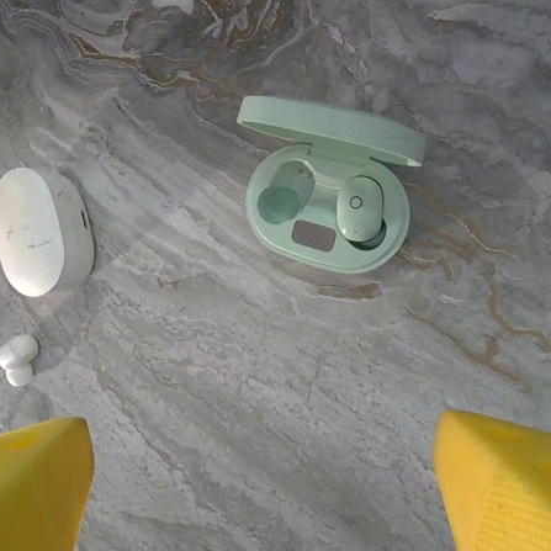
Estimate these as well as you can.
- range to the white earbud from gripper tips (inches): 7.5
- measured depth of the closed white case at pixel x=42, y=232 (inches): 8.2
- lateral correction for the closed white case at pixel x=42, y=232: left
- finger alignment to the green charging case at pixel x=329, y=206 (inches): 1.0 to the right, then 0.6 up
